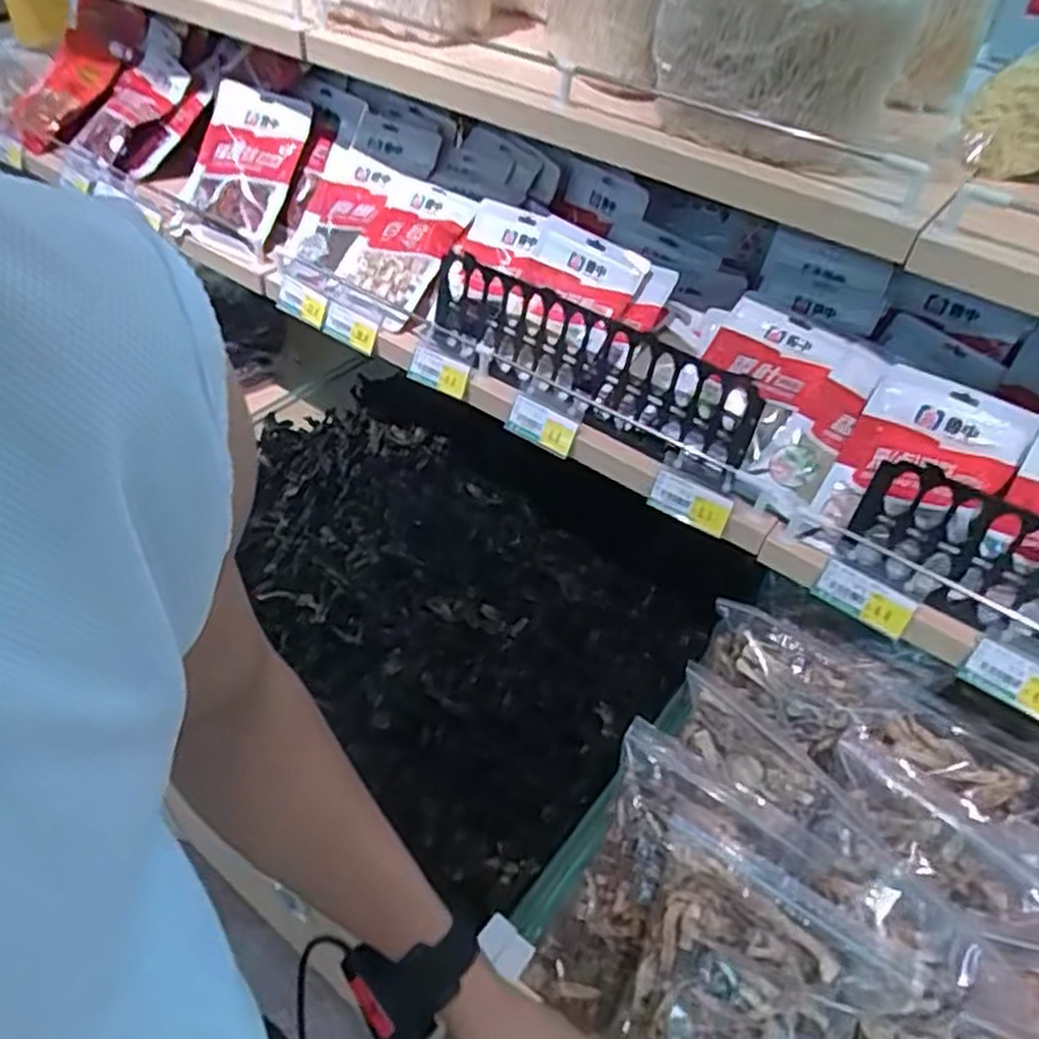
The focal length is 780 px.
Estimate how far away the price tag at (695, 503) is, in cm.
75.0
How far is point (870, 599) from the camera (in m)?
0.685
